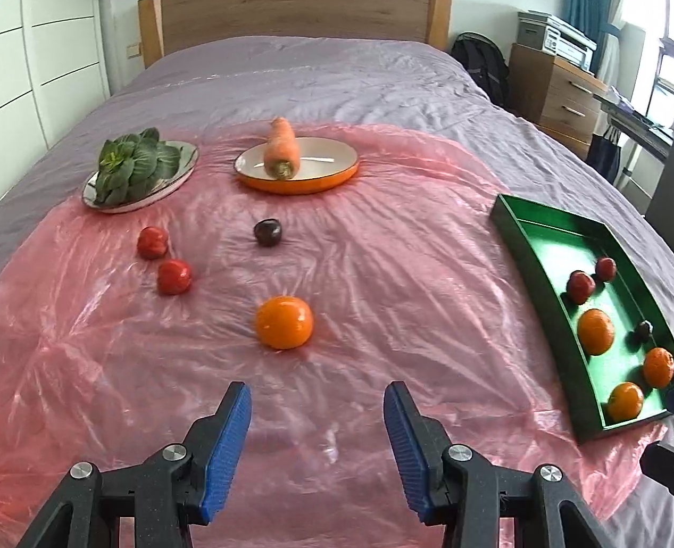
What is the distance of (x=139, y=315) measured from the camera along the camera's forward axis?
239 mm

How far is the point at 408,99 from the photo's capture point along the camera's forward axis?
0.793m

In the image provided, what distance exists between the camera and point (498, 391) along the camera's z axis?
0.207 meters

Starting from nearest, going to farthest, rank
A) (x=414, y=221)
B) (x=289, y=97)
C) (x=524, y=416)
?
(x=524, y=416), (x=414, y=221), (x=289, y=97)

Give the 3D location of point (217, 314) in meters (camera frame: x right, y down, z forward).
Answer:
(-0.097, 0.032, 0.251)

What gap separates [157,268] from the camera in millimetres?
285

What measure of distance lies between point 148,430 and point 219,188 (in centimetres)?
30.9

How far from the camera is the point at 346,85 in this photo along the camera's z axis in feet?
2.727

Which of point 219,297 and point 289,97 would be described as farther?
point 289,97

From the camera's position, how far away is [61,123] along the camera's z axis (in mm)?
915

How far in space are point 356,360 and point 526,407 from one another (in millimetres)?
136

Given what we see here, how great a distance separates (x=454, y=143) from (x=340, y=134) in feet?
0.592

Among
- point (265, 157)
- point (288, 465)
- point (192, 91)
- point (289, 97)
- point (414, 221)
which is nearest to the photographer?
point (288, 465)

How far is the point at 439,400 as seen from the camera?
203 mm

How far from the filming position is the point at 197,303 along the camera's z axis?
258 millimetres

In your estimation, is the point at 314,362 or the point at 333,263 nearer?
the point at 314,362

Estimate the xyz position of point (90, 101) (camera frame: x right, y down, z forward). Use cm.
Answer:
(-120.3, -91.6, 112.3)

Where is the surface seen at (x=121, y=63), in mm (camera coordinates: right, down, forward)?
(-1139, -1210, 1223)

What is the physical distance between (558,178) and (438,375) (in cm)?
56.3

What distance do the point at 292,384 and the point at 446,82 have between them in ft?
4.109

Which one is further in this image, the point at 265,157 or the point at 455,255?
the point at 265,157

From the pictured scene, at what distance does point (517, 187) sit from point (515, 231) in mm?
194

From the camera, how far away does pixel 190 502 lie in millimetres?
55
